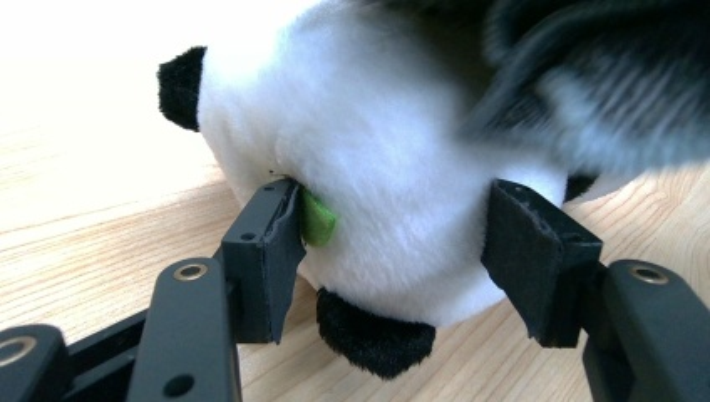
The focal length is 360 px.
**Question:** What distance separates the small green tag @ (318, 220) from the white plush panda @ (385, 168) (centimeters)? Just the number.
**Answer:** 2.3

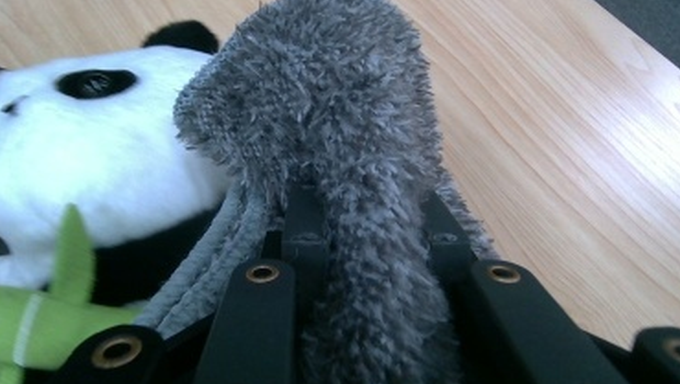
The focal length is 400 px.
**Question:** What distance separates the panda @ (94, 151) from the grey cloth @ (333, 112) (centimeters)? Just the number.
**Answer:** 8.3

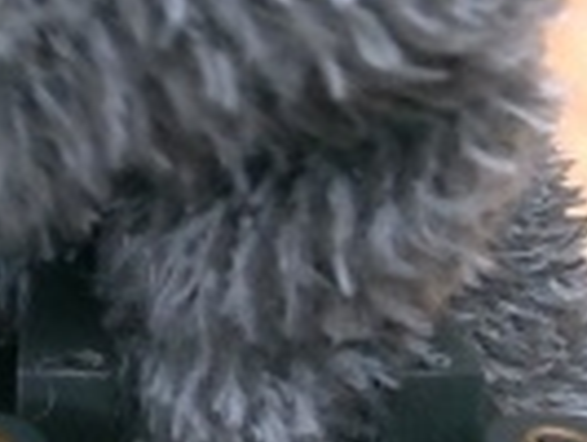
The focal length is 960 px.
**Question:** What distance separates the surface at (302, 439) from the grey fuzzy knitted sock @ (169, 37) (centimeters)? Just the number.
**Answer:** 3.4

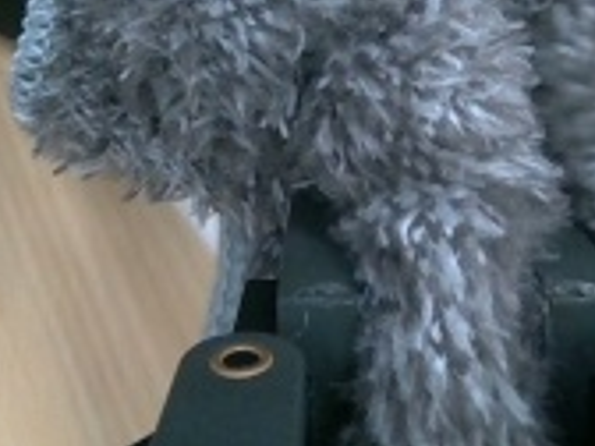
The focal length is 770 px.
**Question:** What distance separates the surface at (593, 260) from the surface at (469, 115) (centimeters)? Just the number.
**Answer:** 2.1

